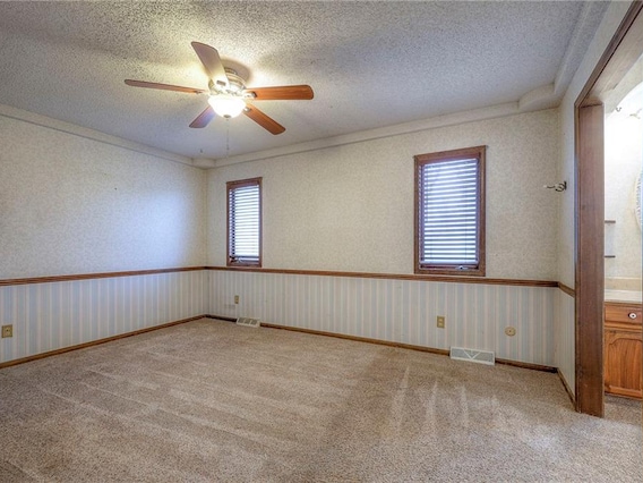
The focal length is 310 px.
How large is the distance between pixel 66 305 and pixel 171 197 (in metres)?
1.98

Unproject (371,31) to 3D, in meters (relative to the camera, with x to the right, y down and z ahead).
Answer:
(0.33, -1.37, 1.99)

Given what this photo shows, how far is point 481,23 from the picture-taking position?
1.93 meters

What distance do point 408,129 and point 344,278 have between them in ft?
6.43

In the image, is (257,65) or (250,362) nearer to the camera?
(257,65)

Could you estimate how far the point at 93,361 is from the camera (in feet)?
10.4

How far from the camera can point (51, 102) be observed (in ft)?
9.81

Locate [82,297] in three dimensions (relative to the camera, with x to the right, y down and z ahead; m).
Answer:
(-2.87, 0.67, 3.65)

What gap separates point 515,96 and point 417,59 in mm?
1279

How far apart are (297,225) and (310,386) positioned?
2316 mm

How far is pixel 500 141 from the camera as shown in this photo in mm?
3145

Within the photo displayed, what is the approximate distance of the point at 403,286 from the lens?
3.61 meters

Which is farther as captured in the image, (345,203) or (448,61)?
(345,203)

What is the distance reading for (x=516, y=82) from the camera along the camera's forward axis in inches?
104

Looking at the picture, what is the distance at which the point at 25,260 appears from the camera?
323 centimetres

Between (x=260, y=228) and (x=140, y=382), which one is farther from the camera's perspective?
(x=260, y=228)

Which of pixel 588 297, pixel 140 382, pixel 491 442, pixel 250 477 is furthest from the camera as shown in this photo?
pixel 140 382

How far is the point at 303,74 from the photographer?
251 cm

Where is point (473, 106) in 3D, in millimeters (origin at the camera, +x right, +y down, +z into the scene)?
(1545, -1375, 3115)

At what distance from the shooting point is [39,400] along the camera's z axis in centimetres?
234

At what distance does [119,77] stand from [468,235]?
11.8 feet

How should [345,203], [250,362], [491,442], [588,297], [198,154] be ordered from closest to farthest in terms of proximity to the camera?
[491,442] → [588,297] → [250,362] → [345,203] → [198,154]

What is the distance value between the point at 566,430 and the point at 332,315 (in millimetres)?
2547
